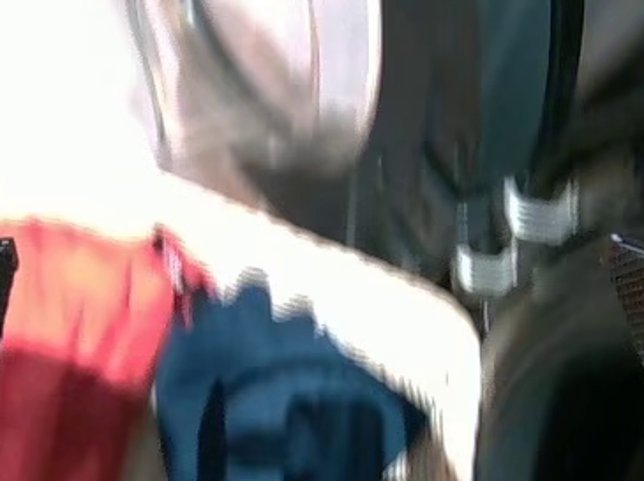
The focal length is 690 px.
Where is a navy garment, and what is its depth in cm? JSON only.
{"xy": [274, 446], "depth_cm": 33.7}
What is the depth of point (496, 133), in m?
0.25
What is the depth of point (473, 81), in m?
0.24
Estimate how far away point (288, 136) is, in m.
0.34
